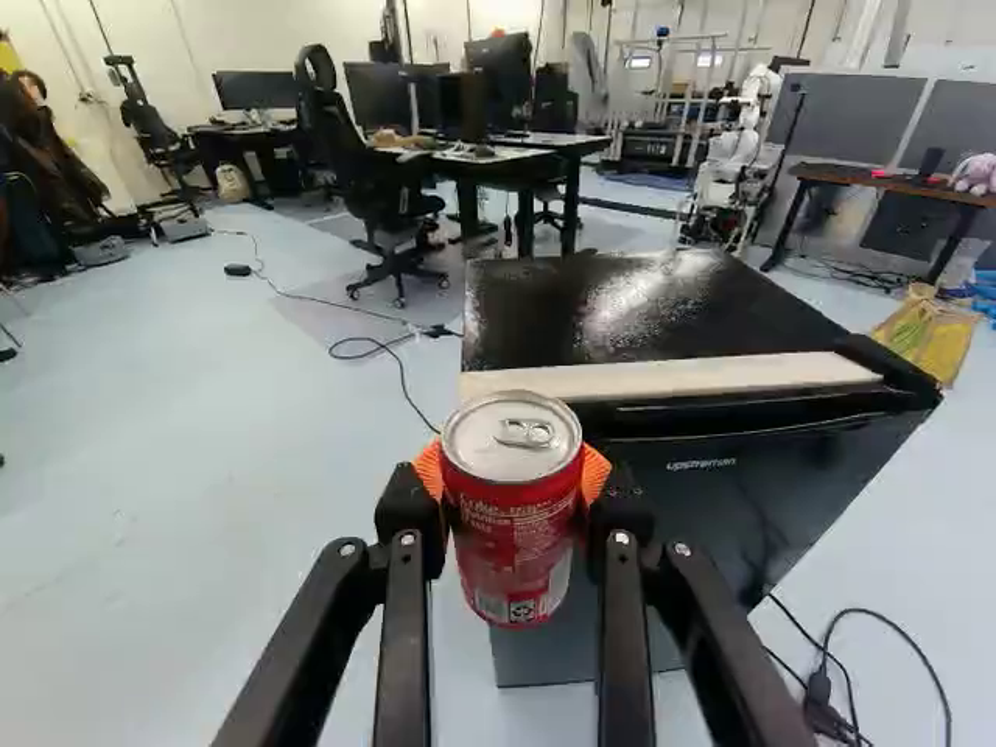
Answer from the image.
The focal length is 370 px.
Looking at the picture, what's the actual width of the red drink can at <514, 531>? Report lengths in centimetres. 4.4 centimetres
